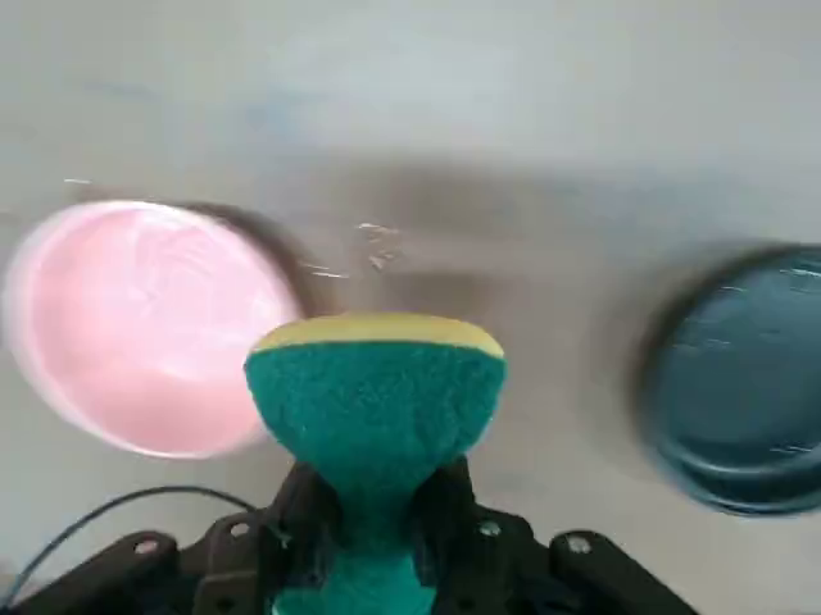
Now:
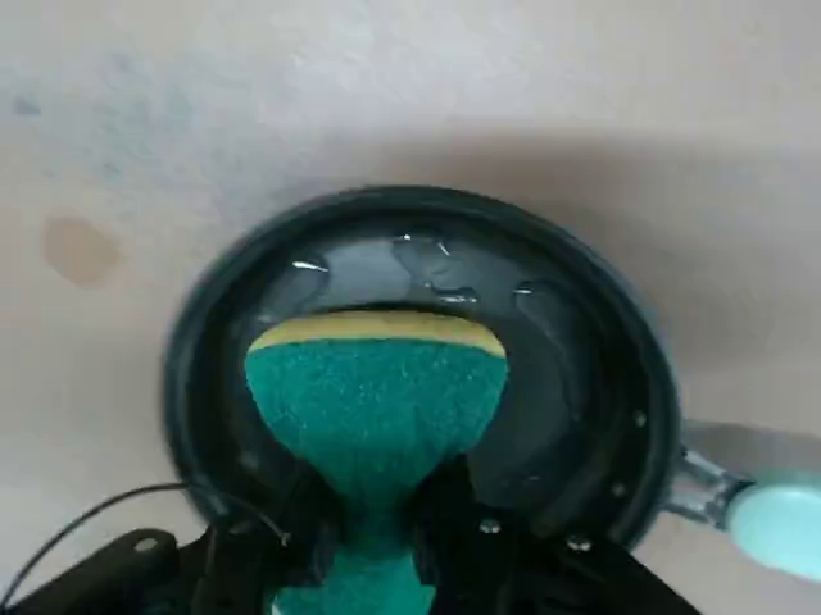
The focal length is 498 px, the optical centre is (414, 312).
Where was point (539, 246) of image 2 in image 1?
out of view
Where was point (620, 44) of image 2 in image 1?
out of view
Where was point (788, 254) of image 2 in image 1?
out of view
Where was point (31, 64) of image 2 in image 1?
[589, 165]
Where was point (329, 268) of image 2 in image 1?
[751, 289]
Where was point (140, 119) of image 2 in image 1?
[650, 199]
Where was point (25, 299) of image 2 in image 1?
[521, 311]
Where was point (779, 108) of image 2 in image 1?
out of view
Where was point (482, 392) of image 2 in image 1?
moved
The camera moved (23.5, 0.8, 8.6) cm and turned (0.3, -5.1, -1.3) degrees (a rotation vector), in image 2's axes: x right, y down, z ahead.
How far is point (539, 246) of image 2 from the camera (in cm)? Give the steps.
Match in image 1: out of view, so can't triangulate
Estimated depth ≈ 14.0 cm
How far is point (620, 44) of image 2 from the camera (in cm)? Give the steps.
Match in image 1: out of view, so can't triangulate
Estimated depth ≈ 13.4 cm
